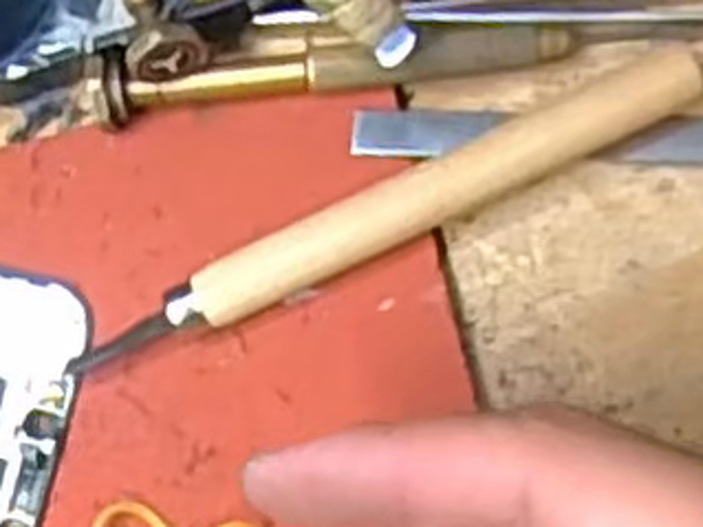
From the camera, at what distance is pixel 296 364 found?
0.868 ft

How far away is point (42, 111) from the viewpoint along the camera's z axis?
28.5 cm

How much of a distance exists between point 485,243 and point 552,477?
8.7 cm

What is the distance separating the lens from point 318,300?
0.875ft

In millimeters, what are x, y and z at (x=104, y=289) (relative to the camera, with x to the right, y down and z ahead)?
(-47, 5, 271)

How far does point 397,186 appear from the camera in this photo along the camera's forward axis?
258 mm

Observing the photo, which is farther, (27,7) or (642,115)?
(27,7)

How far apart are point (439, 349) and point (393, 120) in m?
0.045

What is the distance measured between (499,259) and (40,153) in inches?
3.62

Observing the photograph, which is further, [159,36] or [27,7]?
[27,7]

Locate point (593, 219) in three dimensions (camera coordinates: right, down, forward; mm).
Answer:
(46, -8, 270)

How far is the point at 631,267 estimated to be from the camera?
10.51 inches

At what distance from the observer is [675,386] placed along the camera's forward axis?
0.261 metres

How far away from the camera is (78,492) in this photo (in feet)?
0.865

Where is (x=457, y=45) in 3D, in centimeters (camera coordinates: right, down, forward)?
(2.0, -4.1, 26.6)

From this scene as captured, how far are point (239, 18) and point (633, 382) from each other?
0.341 feet

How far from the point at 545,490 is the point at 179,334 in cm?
9.8

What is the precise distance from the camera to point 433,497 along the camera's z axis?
197mm

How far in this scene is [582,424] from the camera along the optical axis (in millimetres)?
193
